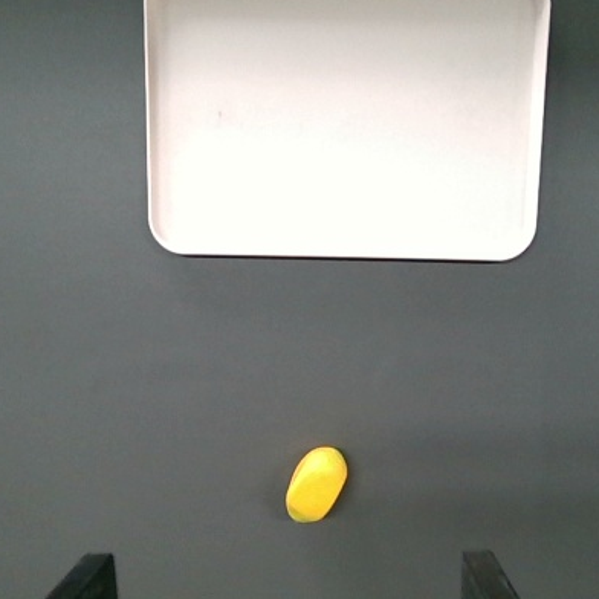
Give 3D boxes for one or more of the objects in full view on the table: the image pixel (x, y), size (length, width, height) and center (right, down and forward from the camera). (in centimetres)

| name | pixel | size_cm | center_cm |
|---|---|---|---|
| yellow mango | [317, 482] | [8.0, 4.8, 4.3] | [1.5, 18.6, 59.1] |

